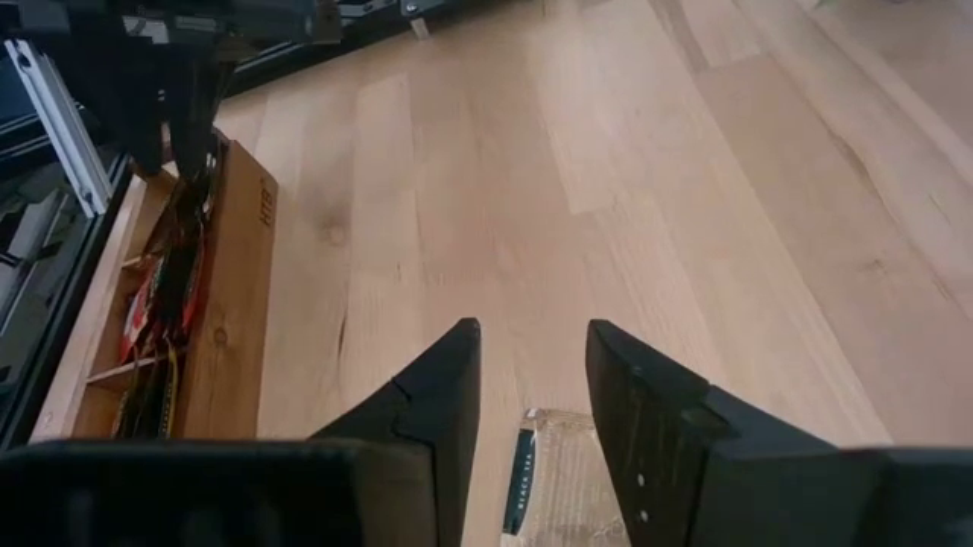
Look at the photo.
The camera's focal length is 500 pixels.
Q1. How far is the wooden tray at pixel (218, 401) from the end of the gripper fingers (cm)?
A1. 20.8

